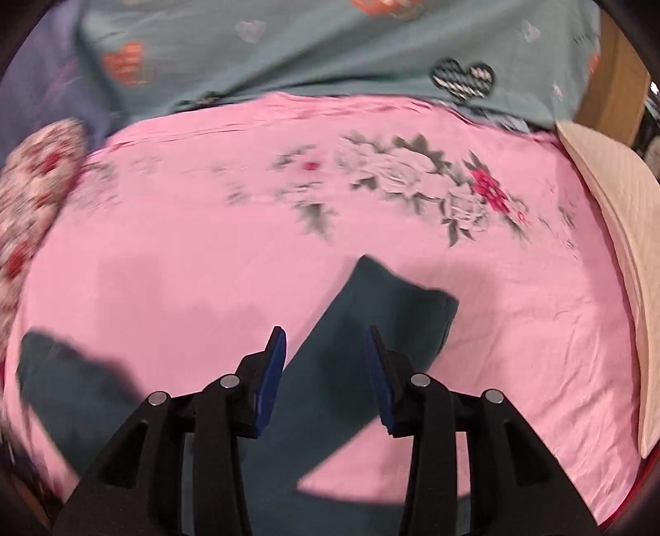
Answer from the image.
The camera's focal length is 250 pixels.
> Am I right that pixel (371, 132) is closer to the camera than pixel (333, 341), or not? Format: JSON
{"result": false}
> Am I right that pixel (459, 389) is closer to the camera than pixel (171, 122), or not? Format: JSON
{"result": true}
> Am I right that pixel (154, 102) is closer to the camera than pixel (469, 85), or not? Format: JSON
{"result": false}
